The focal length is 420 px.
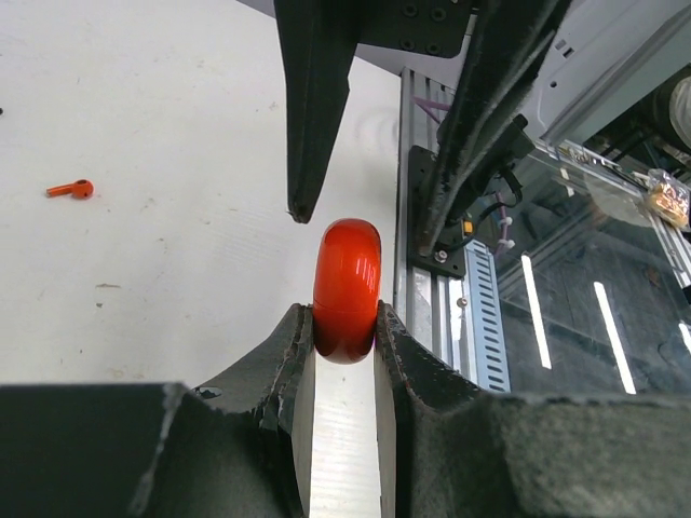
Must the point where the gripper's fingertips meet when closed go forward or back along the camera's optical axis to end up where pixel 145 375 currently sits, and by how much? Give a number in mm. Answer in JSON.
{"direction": "forward", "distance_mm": 138}

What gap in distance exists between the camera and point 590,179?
0.743m

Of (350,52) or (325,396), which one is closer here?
(350,52)

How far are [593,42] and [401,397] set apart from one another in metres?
0.405

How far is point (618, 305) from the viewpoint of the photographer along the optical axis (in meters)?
0.565

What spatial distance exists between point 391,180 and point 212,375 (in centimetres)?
31.5

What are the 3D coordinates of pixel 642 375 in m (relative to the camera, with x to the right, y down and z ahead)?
(0.359, 0.135, 0.506)

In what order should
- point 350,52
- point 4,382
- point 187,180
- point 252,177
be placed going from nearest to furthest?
point 350,52
point 4,382
point 187,180
point 252,177

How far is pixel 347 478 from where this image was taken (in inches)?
11.97

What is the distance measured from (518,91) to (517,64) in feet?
0.151

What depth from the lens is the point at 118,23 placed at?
471mm

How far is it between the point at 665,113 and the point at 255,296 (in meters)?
1.816

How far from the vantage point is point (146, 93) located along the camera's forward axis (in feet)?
1.410

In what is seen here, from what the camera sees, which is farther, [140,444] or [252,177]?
[252,177]

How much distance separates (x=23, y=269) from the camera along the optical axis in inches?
11.52

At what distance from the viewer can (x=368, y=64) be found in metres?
0.648

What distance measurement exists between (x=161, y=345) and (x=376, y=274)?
0.227 meters

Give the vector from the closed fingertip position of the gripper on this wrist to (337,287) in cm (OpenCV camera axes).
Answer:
(-0.3, -1.1, -2.4)

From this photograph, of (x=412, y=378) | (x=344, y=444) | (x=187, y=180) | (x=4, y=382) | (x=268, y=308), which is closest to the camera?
(x=412, y=378)

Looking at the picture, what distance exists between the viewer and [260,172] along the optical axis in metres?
0.434

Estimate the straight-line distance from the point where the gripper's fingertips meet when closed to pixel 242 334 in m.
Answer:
0.203

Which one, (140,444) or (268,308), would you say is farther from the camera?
(268,308)

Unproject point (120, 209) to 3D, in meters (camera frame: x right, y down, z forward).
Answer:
(-0.187, -0.044, 0.348)

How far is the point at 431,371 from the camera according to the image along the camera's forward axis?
3.40 inches

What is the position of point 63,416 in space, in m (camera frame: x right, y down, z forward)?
(-0.022, 0.012, 0.033)

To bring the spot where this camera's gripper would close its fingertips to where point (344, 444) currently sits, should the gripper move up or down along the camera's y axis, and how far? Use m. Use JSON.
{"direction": "down", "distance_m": 0.118}

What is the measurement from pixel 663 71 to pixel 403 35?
0.730 metres
